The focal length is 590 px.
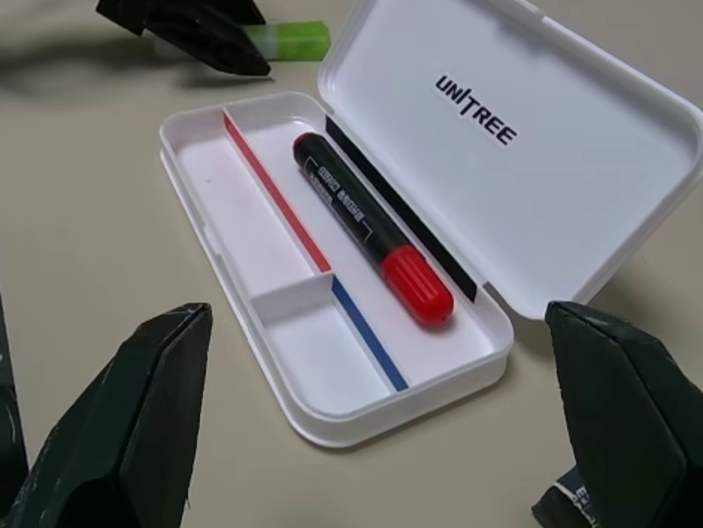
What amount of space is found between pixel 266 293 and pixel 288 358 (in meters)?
0.027

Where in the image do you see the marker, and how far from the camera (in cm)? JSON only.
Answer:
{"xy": [372, 228], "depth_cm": 24.8}

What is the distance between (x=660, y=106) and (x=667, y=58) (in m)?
0.283

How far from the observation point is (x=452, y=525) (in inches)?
6.84

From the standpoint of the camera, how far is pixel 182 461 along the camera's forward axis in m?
0.097

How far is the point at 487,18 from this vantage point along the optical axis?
0.859 ft

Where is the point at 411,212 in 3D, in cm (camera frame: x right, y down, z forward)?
(2.6, -2.2, 25.8)

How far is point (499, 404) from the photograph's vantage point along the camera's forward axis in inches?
8.07

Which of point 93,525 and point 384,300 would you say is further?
point 384,300

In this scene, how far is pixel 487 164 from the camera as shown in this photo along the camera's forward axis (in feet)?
0.811

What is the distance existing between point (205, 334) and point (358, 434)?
0.310 ft

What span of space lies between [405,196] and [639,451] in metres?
0.197

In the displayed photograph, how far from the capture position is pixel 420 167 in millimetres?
273

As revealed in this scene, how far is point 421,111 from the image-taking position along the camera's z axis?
0.279 m

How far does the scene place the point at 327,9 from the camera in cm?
45.1

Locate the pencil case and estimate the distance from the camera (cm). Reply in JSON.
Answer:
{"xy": [358, 337], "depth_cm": 21.9}

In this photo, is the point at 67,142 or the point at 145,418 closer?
the point at 145,418

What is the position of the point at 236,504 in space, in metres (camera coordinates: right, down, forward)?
(-0.035, 0.074, 0.173)

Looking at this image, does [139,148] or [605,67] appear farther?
[139,148]
